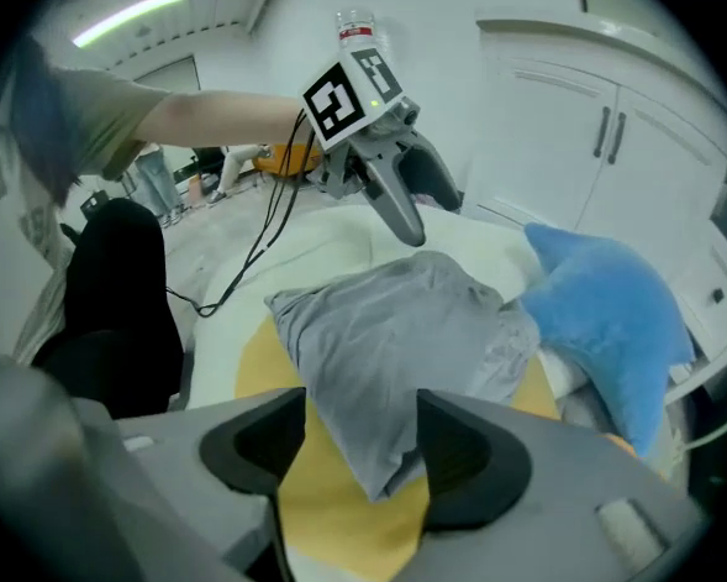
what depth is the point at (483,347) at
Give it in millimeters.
About 146 millimeters
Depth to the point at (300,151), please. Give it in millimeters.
About 1250 millimeters
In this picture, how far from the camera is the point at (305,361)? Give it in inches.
About 6.1 inches
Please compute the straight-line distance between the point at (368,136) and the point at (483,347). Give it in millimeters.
About 210 millimeters
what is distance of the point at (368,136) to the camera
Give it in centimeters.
About 13.9 centimeters
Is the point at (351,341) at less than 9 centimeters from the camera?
No
